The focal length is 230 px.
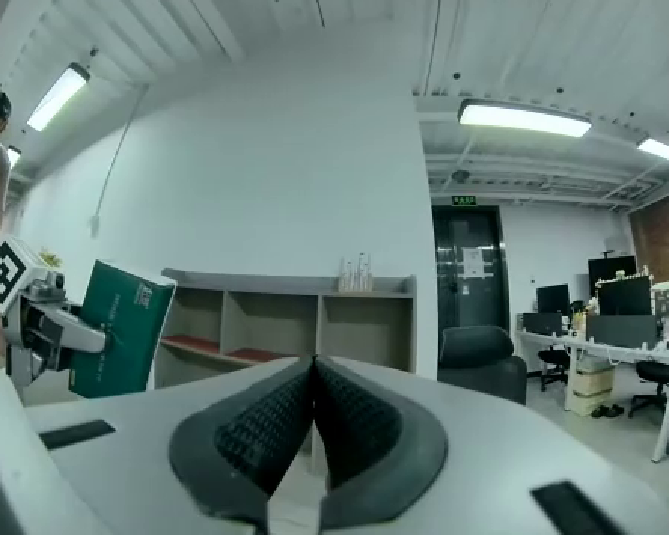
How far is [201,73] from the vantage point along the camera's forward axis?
115.0cm

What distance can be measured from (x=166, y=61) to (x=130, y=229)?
1.48 metres

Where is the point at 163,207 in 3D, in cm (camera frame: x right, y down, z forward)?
(-91.5, -31.1, 99.6)

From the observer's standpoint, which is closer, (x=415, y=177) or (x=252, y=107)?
(x=415, y=177)

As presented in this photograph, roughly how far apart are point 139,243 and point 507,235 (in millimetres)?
4728

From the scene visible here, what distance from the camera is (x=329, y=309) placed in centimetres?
81.7

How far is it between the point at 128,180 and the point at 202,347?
128.0 cm

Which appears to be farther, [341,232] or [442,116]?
[442,116]

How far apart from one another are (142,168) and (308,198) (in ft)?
3.92

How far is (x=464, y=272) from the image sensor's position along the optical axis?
3.57 meters

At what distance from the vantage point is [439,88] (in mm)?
1580

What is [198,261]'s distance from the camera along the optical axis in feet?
3.00

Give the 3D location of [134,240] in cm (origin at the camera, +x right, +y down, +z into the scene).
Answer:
(-112.4, -13.3, 100.4)

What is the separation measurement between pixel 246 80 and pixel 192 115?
0.41 metres

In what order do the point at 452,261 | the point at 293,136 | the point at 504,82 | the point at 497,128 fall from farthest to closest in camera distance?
the point at 452,261 > the point at 497,128 > the point at 504,82 > the point at 293,136

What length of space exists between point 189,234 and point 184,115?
2.881 feet

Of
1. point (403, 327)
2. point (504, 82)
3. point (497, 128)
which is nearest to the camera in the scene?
point (403, 327)

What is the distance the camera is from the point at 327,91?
940 mm

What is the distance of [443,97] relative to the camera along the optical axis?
169.2 cm

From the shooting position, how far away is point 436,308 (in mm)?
760

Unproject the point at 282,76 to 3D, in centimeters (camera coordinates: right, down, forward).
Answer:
(-28.0, -107.8, 100.3)

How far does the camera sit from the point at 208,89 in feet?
3.58

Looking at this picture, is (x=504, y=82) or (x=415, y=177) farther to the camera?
(x=504, y=82)
